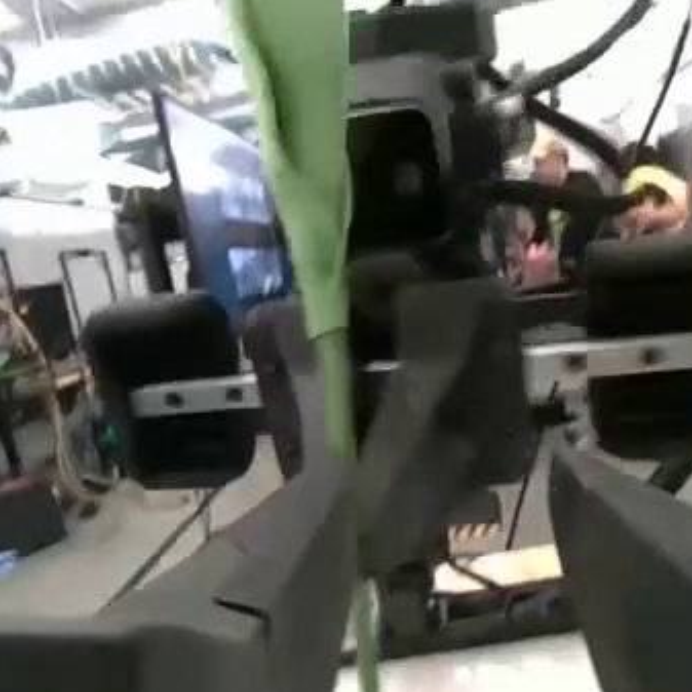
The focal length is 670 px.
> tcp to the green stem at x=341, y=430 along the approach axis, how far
Approx. 0.037 m.
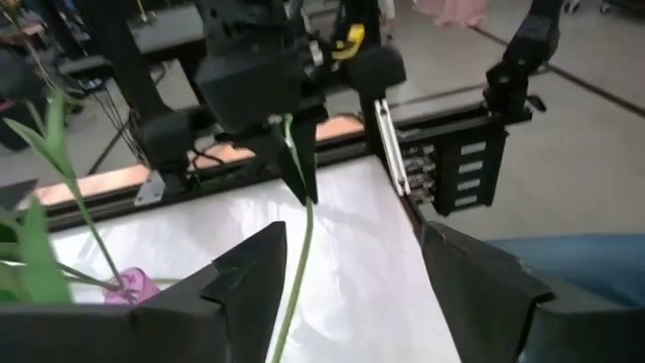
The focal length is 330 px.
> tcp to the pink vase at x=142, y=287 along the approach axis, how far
Approx. 0.211 m.
